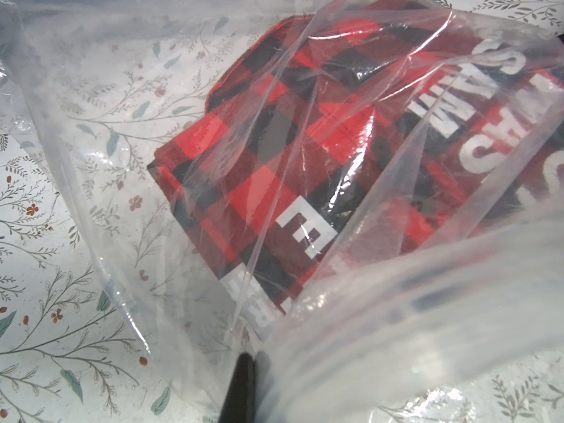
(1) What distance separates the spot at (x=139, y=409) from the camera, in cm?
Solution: 22 centimetres
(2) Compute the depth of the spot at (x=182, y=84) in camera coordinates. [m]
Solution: 0.36 metres
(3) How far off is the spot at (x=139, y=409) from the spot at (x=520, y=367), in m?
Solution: 0.29 metres
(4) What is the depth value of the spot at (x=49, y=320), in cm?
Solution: 25 centimetres
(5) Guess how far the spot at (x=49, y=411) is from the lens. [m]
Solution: 0.22 metres
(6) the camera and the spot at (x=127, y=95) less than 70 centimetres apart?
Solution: yes
